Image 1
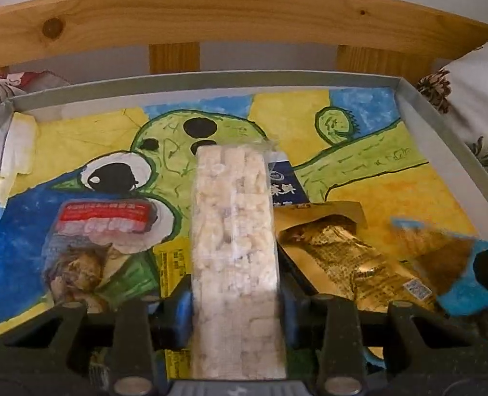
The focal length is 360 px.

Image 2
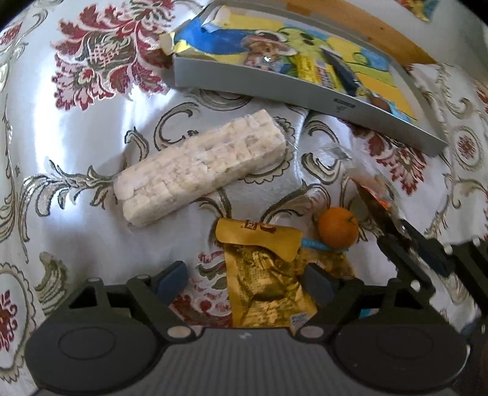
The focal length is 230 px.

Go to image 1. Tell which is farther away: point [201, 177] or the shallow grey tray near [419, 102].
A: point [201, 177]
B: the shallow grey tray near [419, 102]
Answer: B
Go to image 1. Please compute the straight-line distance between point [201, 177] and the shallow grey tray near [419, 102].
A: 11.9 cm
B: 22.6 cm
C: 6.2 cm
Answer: B
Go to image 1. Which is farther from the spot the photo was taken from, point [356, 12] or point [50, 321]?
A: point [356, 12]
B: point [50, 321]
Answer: A
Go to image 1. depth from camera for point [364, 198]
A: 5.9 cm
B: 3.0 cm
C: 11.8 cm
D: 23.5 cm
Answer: D
